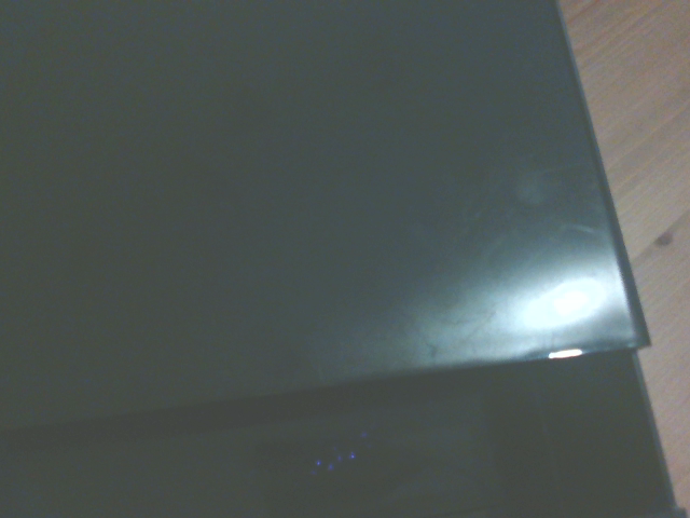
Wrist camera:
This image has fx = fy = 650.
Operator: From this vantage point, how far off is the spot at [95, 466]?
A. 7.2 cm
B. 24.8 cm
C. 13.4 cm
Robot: B
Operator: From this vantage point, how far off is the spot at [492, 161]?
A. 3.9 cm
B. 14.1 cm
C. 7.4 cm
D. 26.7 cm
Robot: B
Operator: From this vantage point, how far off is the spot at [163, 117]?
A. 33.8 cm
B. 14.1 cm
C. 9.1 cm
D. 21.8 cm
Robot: B
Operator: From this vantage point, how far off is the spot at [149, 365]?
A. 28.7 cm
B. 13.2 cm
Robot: B
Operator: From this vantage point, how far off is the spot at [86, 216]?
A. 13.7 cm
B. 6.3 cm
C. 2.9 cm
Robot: A
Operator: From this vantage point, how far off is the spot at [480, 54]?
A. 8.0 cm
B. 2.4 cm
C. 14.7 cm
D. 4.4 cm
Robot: C
